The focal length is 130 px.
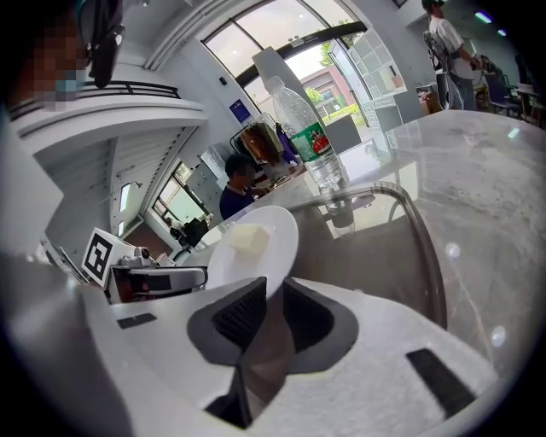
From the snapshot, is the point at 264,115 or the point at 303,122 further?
the point at 264,115

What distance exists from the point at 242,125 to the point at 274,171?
126.0 cm

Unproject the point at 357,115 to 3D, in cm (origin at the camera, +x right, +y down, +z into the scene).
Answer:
(225.0, -265.8, 261.1)

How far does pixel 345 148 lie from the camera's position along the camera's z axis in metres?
1.33

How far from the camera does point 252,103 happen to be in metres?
2.28

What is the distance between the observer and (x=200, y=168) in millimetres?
2707

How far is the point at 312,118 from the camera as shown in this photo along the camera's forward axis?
0.609 feet

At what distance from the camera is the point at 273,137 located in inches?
89.38

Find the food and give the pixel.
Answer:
(245, 238)

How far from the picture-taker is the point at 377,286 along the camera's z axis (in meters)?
0.08

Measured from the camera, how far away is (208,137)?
265.0 cm

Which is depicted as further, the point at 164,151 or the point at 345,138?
the point at 164,151

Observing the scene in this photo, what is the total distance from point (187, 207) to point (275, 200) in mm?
4892

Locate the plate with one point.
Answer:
(274, 227)

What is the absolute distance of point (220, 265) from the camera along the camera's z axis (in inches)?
6.54

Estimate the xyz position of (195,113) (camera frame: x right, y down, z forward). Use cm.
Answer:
(-173.1, -221.7, 213.3)

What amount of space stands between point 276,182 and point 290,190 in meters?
2.25

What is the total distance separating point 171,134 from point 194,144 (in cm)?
63.4

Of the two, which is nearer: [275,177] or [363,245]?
[363,245]
